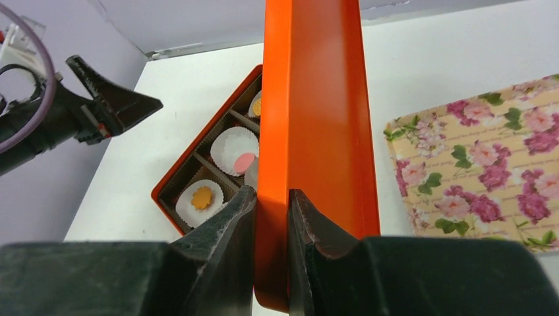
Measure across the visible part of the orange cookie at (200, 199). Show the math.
Physical size ≈ 4.1 cm
Endpoints: (194, 206), (210, 190)
Apparent size = √((210 - 194)² + (206 - 190)²) = 23 px
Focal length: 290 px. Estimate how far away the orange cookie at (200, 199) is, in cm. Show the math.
Depth = focal length · physical size / apparent size = 290 · 4.1 / 23 = 51.7 cm
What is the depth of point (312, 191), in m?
0.16
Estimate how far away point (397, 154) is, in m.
0.42
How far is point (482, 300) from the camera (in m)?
0.03
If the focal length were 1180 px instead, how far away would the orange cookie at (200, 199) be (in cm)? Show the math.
Depth = focal length · physical size / apparent size = 1180 · 4.1 / 23 = 210.3 cm
